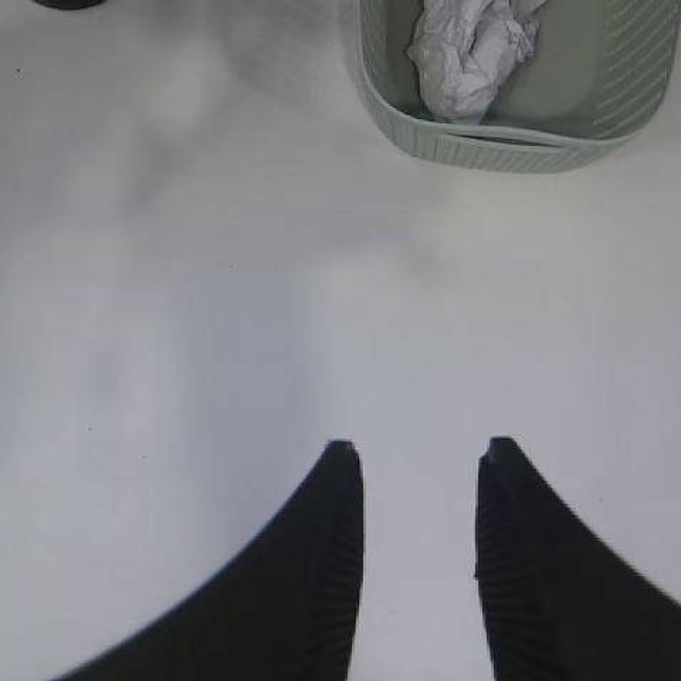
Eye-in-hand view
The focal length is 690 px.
Measured from the fingertips, the basket located at 593,84 is 0.349 m away.
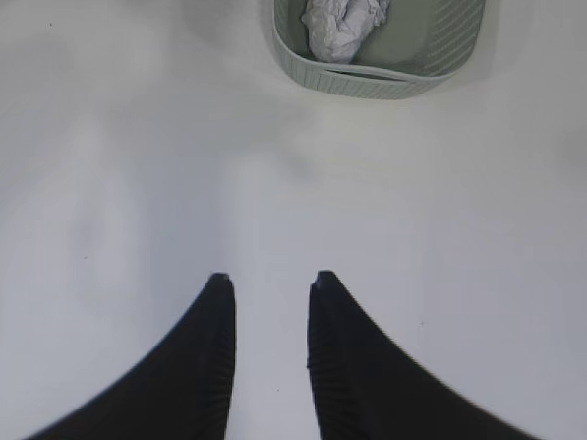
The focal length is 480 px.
Measured from the fingertips, the basket located at 428,36 is 0.370 m away.
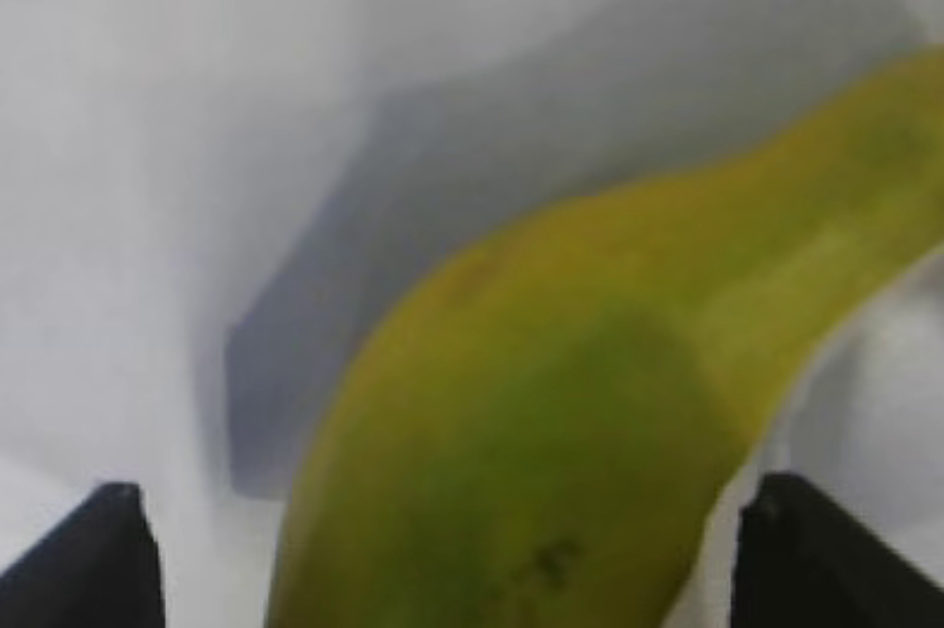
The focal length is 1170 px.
Measured from the fingertips, the banana located at 533,437 is 0.030 m away.
